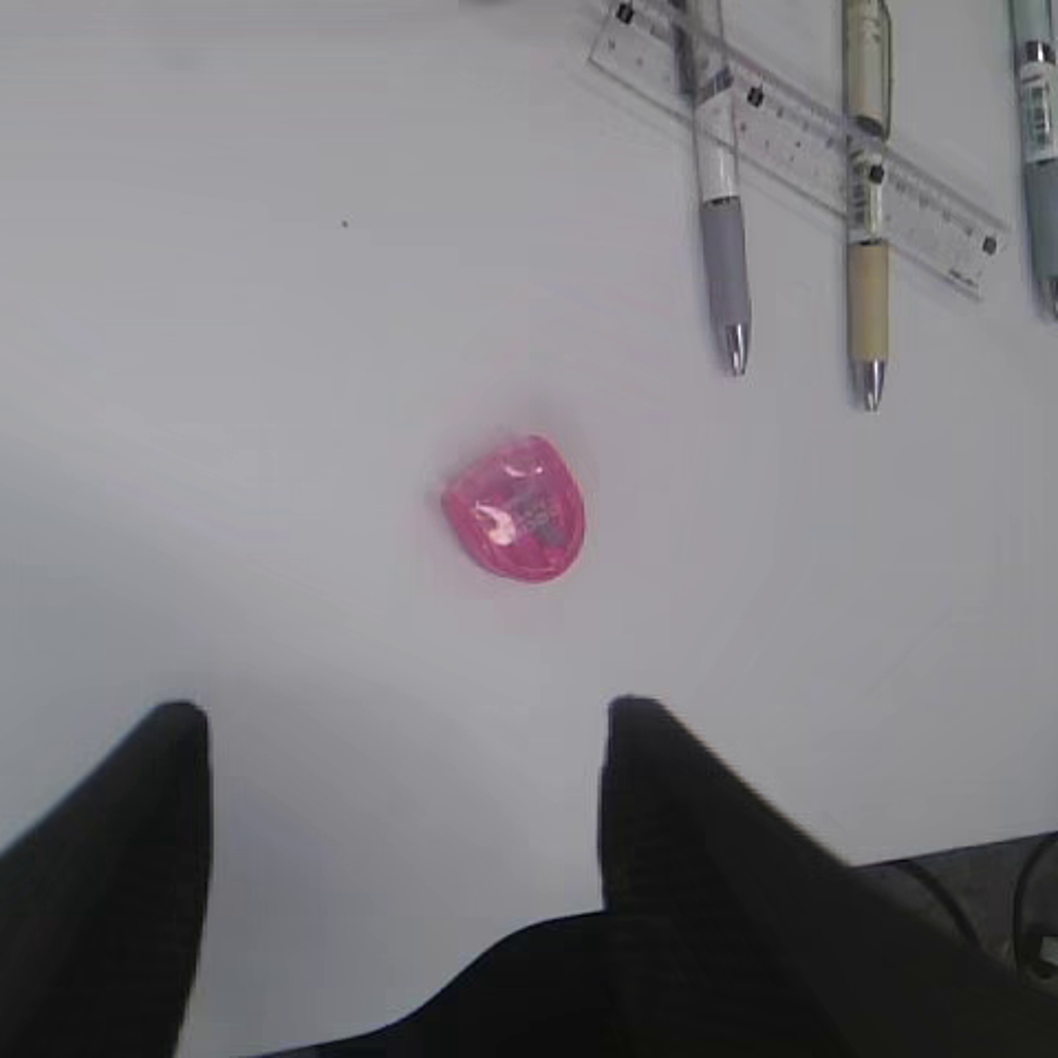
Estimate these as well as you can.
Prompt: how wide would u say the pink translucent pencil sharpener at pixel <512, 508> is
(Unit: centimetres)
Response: Roughly 3.8 centimetres.

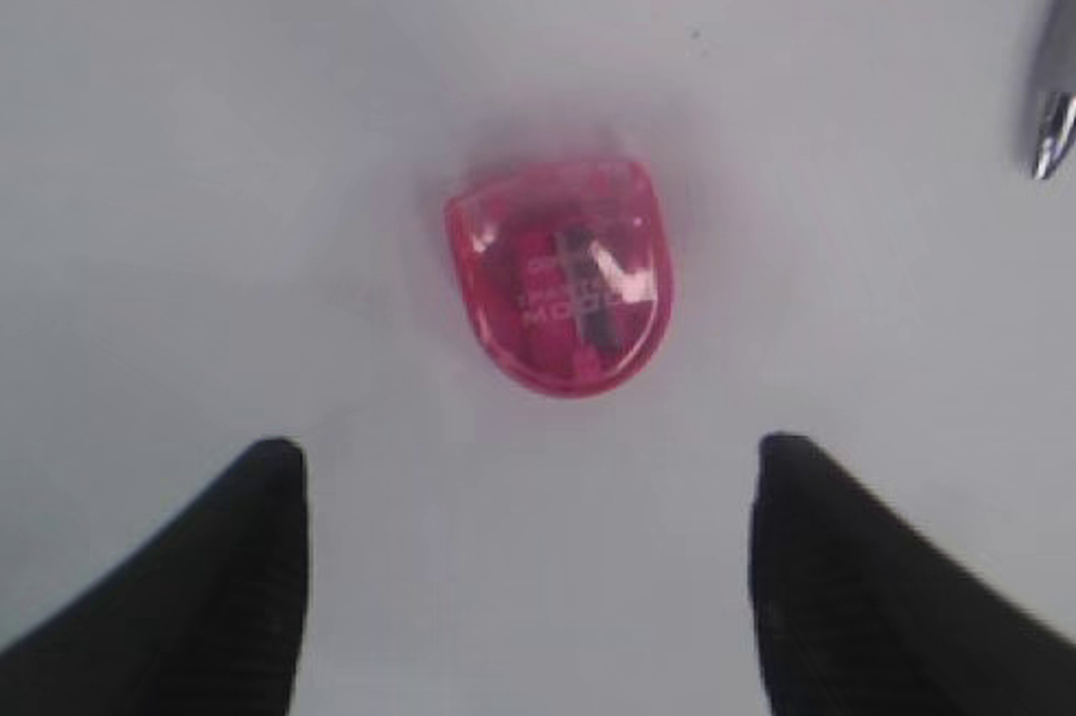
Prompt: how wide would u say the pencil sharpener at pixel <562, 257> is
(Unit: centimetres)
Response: Roughly 3.6 centimetres.

